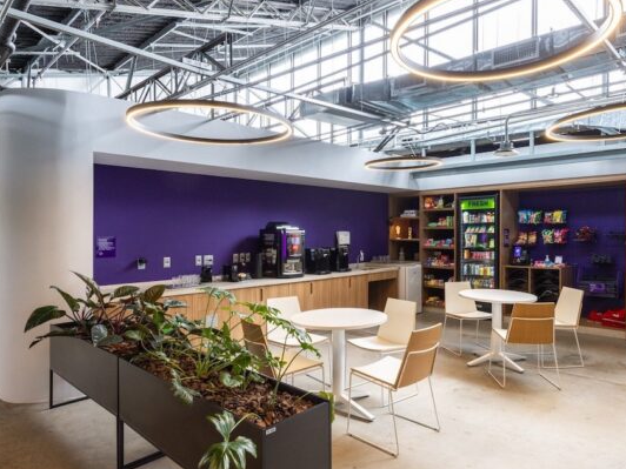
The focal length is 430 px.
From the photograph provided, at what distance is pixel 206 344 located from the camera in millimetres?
2941

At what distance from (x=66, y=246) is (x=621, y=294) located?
26.8ft

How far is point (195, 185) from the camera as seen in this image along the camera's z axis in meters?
6.53

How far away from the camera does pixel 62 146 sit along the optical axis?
14.6ft

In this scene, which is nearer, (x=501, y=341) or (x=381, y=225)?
(x=501, y=341)

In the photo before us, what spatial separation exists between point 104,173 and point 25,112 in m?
1.42

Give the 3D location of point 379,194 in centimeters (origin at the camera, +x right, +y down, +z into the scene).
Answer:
(147, -88, 947)

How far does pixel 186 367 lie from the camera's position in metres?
2.81

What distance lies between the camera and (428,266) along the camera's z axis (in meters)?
8.96

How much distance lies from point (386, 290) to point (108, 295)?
5.77m

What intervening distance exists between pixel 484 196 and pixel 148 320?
268 inches

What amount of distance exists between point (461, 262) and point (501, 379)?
3775 millimetres

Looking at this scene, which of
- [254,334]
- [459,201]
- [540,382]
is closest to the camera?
[254,334]

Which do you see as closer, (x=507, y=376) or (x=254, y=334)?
(x=254, y=334)

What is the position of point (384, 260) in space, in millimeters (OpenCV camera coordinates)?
(1550, 563, 9352)

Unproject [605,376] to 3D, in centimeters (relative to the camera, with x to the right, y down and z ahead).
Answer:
(336, 164, 493)

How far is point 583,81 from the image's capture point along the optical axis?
5.98 metres

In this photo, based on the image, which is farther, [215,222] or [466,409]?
[215,222]

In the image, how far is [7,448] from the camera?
3.47 m

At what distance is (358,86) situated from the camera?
5441 mm

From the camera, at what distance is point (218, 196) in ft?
22.2

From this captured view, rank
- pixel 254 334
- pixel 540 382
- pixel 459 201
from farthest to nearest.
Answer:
pixel 459 201 > pixel 540 382 > pixel 254 334

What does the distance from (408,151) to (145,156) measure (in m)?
5.29
